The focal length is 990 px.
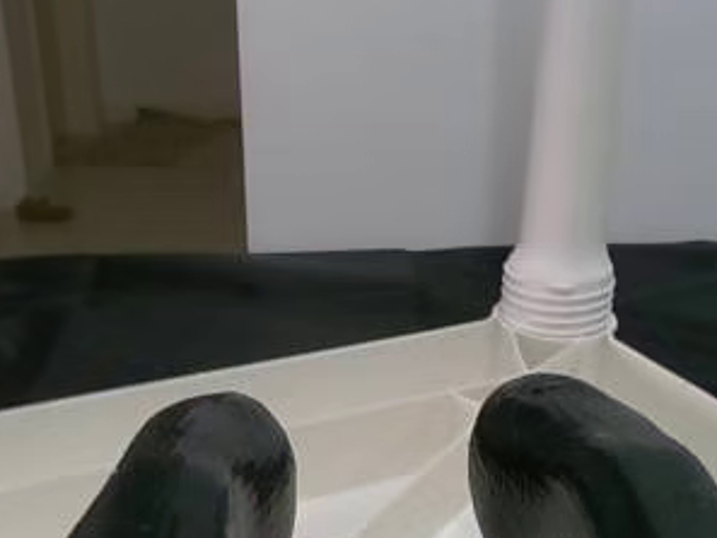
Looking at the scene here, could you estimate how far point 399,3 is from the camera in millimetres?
581

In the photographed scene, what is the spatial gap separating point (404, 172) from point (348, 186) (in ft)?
0.116

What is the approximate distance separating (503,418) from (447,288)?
46.6 cm

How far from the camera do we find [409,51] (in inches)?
23.23

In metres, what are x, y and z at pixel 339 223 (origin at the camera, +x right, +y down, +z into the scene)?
(-0.012, -0.028, 0.628)

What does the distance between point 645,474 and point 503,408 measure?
0.073 feet

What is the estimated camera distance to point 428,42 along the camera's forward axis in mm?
587

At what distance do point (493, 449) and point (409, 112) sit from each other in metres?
0.521

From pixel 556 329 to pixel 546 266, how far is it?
0.088ft

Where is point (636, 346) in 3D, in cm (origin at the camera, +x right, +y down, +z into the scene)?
(13.5, 3.9, 48.6)

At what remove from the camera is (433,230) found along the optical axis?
0.625 m

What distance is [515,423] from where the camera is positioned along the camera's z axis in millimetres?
90

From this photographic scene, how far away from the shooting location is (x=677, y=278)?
56.9 cm

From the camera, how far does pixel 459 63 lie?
23.27 inches

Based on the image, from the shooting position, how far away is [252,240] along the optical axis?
2.087ft

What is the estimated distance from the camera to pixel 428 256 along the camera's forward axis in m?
0.601

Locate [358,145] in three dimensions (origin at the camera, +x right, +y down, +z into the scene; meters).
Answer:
(0.000, -0.073, 0.610)
